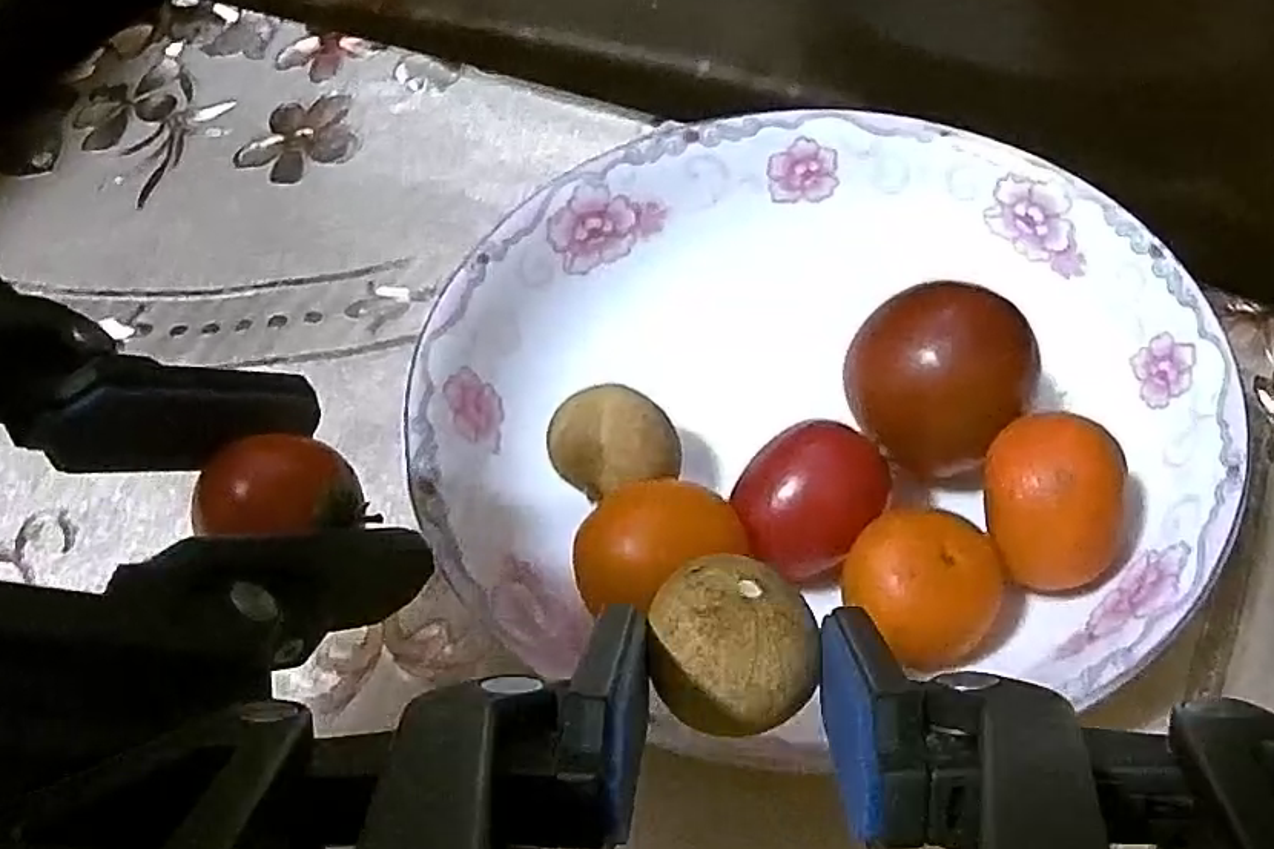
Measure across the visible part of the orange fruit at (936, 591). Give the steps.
True size ≈ 3.1 cm
Edges: (874, 521), (983, 644)
Apparent size = √((983 - 874)² + (644 - 521)²) = 164 px
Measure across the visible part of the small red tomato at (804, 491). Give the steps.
True size ≈ 2.6 cm
Edges: (757, 453), (857, 535)
Apparent size = √((857 - 757)² + (535 - 453)²) = 129 px
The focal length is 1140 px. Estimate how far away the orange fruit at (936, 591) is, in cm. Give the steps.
Distance from the camera = focal length × true size / apparent size = 1140 × 3.1 / 164 = 21.5 cm
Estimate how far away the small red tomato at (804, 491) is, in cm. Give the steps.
Distance from the camera = focal length × true size / apparent size = 1140 × 2.6 / 129 = 23.0 cm
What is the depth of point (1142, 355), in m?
0.252
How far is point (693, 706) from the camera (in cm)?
13.2
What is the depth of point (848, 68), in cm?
31.0
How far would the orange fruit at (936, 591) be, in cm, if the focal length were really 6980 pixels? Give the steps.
Distance from the camera = focal length × true size / apparent size = 6980 × 3.1 / 164 = 131.9 cm
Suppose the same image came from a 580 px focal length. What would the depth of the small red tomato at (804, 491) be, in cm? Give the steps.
Distance from the camera = focal length × true size / apparent size = 580 × 2.6 / 129 = 11.7 cm
